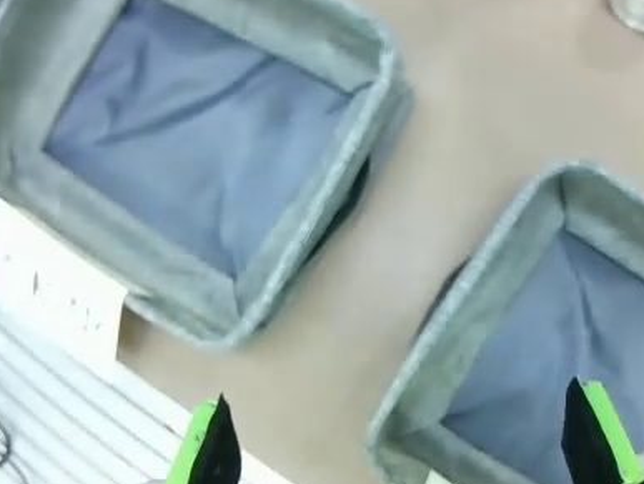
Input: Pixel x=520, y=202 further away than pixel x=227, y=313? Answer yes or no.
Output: no
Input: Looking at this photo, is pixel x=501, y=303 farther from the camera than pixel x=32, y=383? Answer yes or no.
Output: no
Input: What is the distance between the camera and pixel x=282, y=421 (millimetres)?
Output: 426 mm
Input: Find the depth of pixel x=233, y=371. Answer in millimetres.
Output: 434 mm
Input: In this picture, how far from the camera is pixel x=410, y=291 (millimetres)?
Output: 420 mm
